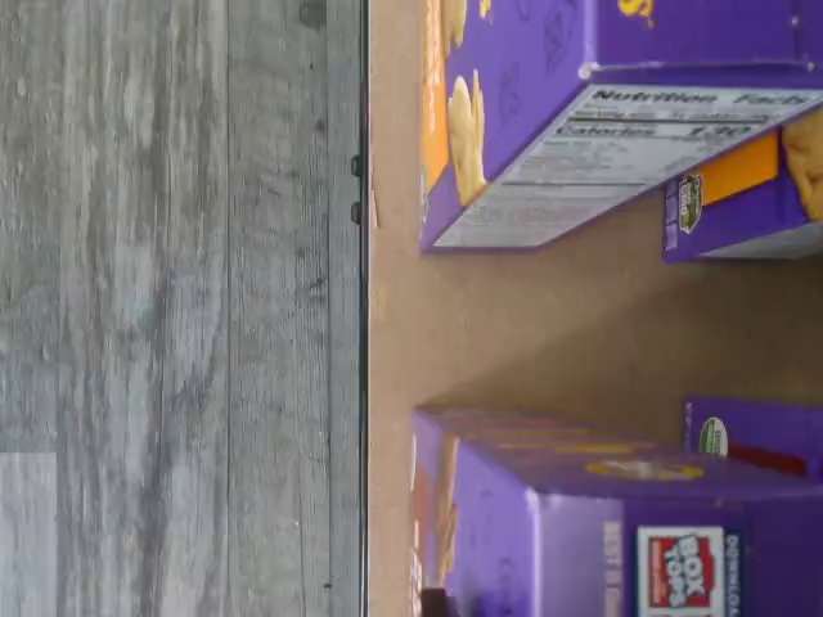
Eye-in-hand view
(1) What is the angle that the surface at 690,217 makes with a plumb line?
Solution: 2 deg
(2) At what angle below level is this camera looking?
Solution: 84 deg
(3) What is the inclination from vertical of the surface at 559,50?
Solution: 3 deg
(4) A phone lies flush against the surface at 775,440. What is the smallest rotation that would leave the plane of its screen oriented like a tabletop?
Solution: 88 deg
